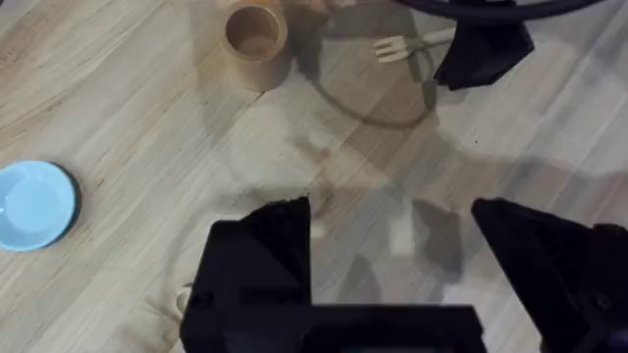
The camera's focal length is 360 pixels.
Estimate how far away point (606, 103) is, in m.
0.359
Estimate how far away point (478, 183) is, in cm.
33.9
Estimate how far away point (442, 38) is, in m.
0.359
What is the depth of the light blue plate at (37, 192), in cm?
31.4
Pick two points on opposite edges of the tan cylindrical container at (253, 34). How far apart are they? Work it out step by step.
True span: about 5.0 cm
Edges: (224, 48), (285, 43)
Span in pixels = sqrt((285 - 224)^2 + (48 - 43)^2) = 61 px
